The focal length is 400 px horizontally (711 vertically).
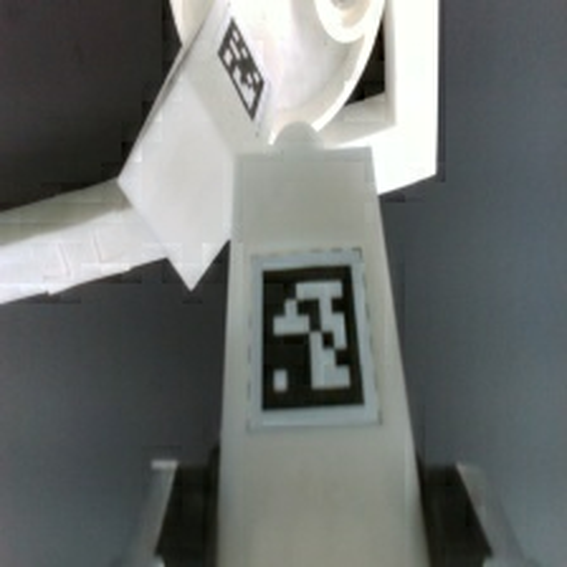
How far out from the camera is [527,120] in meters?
0.230

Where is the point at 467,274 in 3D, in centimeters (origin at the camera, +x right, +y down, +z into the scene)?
(11.7, -0.2, 26.2)

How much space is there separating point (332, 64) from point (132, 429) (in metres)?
0.212

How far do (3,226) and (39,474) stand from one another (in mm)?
136

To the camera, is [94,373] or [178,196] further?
[94,373]

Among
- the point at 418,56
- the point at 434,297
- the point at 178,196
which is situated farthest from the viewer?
the point at 434,297

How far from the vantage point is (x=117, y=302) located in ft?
0.879

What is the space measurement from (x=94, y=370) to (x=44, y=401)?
4.4 cm

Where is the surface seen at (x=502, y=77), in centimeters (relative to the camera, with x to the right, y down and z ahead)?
(11.9, -6.3, 22.3)

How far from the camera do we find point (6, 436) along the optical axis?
0.998 feet

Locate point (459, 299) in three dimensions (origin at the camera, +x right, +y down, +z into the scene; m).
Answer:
(0.115, 0.008, 0.268)

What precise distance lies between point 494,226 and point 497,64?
0.058 meters

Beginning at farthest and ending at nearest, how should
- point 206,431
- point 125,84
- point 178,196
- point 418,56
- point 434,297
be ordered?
point 206,431 → point 434,297 → point 125,84 → point 418,56 → point 178,196

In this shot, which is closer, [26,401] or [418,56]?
[418,56]

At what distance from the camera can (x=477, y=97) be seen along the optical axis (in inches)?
8.91

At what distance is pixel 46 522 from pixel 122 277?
0.539 feet

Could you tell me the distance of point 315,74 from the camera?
20.8 centimetres

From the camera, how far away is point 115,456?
1.021ft

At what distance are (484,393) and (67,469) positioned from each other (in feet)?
1.048

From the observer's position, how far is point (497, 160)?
238 mm

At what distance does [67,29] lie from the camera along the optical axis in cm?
21.6

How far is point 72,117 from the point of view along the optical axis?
0.231m

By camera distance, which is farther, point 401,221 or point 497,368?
point 497,368
